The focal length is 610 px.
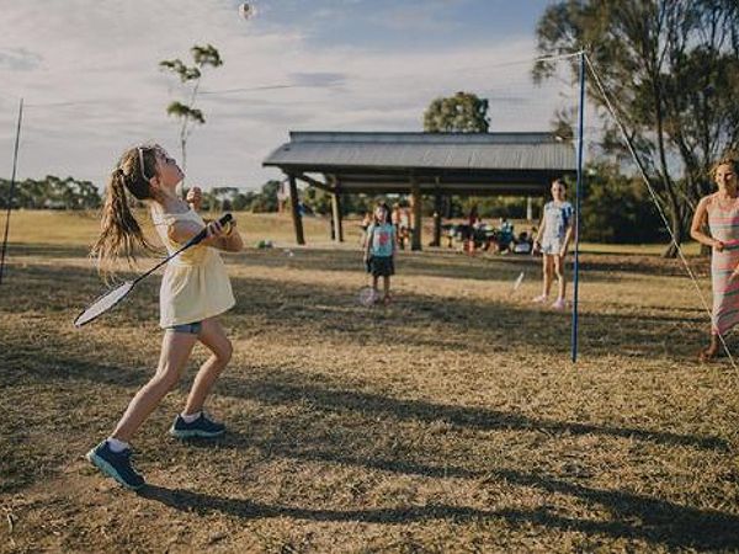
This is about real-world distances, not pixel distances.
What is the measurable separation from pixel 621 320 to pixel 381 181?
18.8m

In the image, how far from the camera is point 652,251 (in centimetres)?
2881

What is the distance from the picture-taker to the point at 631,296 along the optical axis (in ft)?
39.6

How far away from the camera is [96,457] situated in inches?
126

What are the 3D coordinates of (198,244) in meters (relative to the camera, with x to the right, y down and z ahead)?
(-0.96, -0.18, 3.36)

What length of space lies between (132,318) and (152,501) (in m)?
5.55

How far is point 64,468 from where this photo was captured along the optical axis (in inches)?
137

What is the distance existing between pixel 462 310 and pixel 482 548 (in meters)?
6.93

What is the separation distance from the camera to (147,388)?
3270mm

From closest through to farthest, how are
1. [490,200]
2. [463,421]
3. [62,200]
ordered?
[463,421] → [490,200] → [62,200]

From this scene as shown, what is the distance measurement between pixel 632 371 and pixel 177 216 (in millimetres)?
4728

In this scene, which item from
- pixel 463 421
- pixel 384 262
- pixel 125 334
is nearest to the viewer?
pixel 463 421

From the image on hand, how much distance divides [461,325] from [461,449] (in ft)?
14.7

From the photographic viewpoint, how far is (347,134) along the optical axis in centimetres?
2574

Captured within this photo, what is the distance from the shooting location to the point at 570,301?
10947 millimetres

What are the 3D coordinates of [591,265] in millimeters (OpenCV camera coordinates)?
(7145, -379, 20162)

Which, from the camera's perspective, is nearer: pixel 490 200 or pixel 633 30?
pixel 633 30

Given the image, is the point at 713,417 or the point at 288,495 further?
the point at 713,417

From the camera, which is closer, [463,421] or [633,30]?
[463,421]

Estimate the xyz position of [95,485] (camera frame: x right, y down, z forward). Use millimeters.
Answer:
(-1539, 1173, 3300)

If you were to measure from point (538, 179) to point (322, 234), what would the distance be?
15383mm

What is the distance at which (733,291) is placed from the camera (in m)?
6.42

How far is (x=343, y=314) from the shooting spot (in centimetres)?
910
